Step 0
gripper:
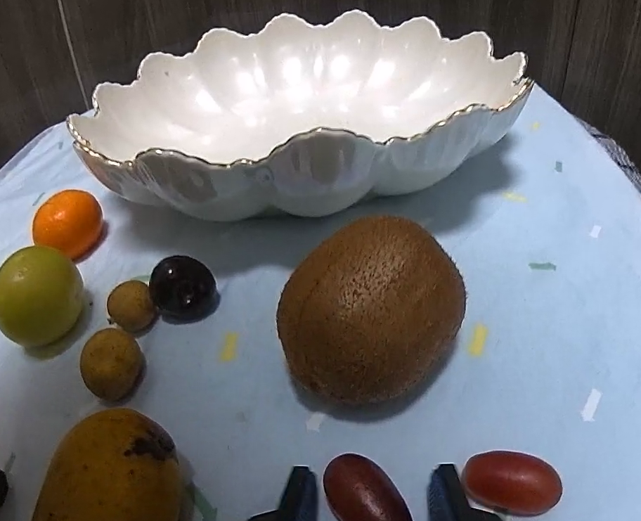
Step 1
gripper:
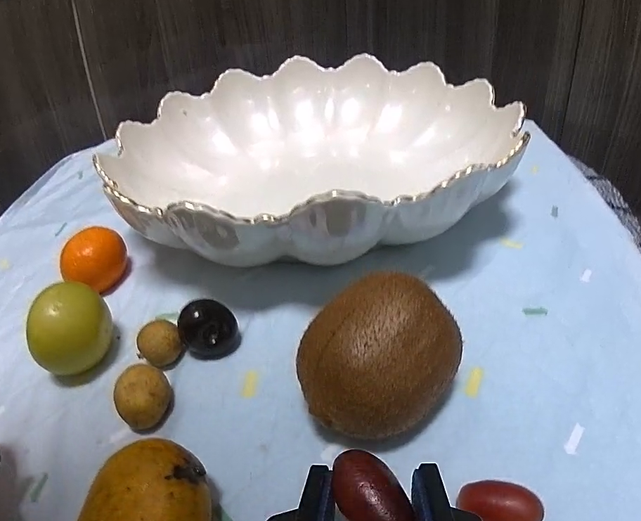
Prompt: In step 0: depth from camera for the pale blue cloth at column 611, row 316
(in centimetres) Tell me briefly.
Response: 15.3 centimeters, roughly.

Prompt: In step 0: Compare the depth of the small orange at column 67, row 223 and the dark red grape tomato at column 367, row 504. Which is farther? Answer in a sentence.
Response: The small orange is deeper.

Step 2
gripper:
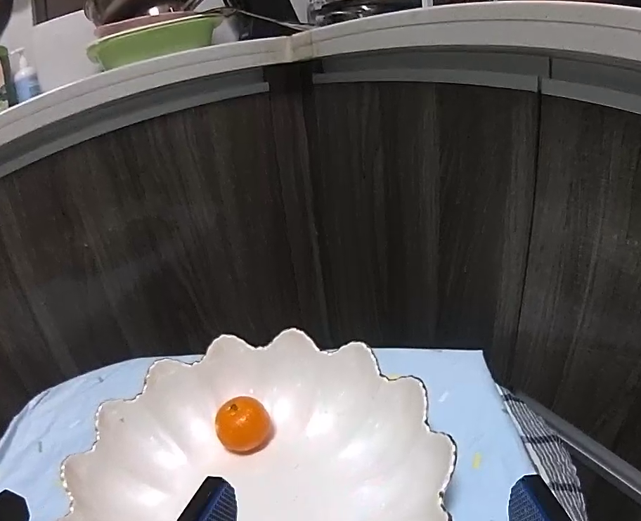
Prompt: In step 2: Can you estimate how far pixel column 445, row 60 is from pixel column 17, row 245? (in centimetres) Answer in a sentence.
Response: I get 52.1 centimeters.

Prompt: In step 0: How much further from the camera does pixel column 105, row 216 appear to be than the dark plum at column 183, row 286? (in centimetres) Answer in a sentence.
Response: The gap is 9.0 centimeters.

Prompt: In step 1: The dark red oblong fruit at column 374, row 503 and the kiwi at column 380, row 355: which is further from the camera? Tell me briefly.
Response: The kiwi.

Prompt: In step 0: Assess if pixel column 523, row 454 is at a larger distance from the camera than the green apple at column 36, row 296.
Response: no

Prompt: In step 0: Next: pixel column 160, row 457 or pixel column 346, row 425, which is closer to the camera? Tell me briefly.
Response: Pixel column 160, row 457.

